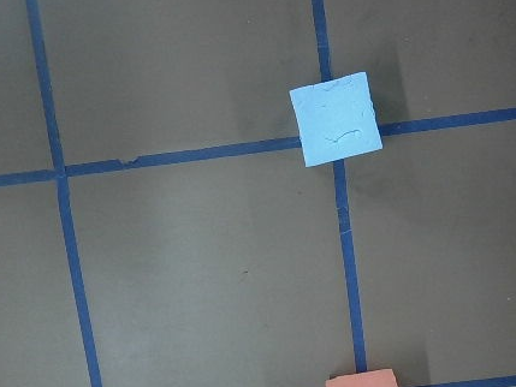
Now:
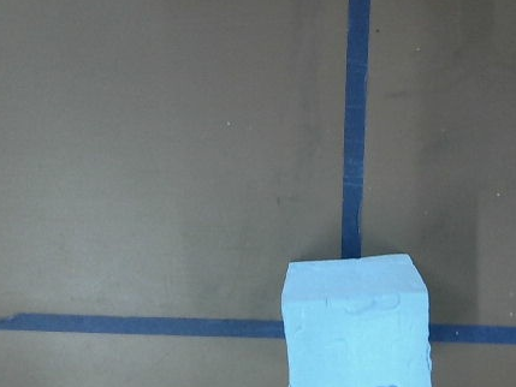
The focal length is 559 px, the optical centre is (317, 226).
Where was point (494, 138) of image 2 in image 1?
[398, 7]
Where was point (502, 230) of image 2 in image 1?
[413, 59]
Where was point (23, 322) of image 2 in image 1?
[141, 162]
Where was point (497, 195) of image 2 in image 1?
[406, 39]
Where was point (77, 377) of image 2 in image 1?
[176, 193]
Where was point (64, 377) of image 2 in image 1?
[168, 194]
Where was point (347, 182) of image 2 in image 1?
[319, 45]
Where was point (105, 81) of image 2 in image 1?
[177, 9]
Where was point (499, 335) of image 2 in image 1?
[424, 125]
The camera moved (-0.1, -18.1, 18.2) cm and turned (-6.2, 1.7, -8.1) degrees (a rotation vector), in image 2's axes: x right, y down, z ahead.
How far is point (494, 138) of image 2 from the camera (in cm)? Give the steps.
In image 1: (398, 7)
Lens distortion: small
Corrected for the turn = (398, 7) rotated by (6.2, -1.7, 8.1) degrees = (420, -51)
Shift in y = -51 - 138 = -189 px
Pixels from centre = -51 - 226 = -277 px
Depth = (focal length * move down - pixels from centre * move ahead) / shift = (559 * (-18.1) - (-277) * 18.2) / (-189) = (-10117.9 - (-5041.4)) / (-189) = -5076.5 / (-189) = 26.9 cm
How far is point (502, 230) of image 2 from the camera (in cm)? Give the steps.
In image 1: (413, 59)
Lens distortion: small
Corrected for the turn = (413, 59) rotated by (6.2, -1.7, 8.1) degrees = (427, 7)
Shift in y = 7 - 230 = -223 px
Pixels from centre = 7 - 226 = -219 px
Depth = (focal length * move down - pixels from centre * move ahead) / shift = (559 * (-18.1) - (-219) * 18.2) / (-223) = (-10117.9 - (-3985.8)) / (-223) = -6132.1 / (-223) = 27.5 cm
